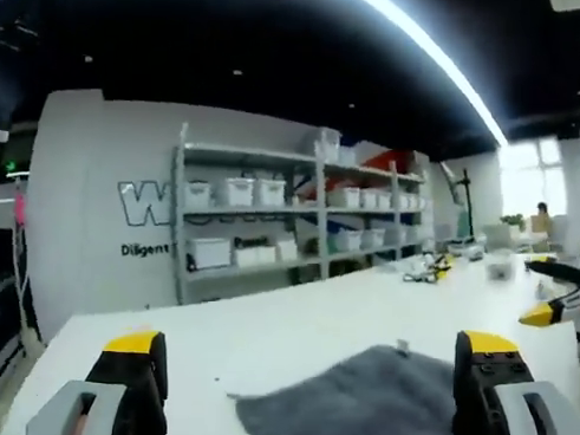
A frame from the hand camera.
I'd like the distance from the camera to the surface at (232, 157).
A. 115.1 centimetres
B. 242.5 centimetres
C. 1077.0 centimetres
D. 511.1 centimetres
B.
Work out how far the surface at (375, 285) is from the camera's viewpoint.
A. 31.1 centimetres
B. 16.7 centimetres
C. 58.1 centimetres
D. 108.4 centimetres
D.
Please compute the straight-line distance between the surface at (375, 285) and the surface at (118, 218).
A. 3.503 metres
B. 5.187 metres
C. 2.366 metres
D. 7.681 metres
C.
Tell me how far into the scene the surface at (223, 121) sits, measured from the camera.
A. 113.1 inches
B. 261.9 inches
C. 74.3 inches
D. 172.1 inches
A.
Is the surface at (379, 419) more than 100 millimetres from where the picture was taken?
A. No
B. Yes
B.
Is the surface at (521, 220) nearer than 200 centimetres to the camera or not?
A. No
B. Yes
A.
